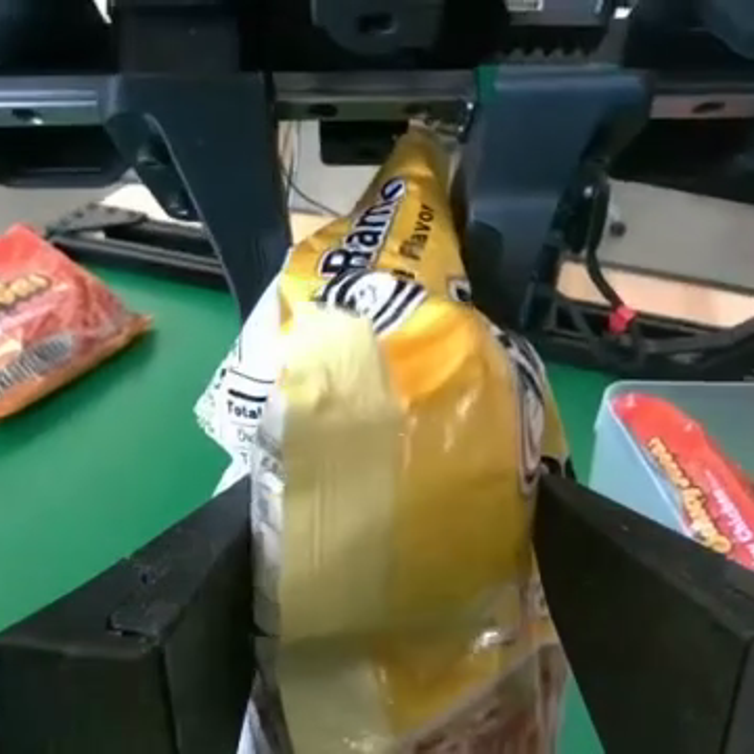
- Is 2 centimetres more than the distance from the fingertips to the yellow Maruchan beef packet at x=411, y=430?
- no
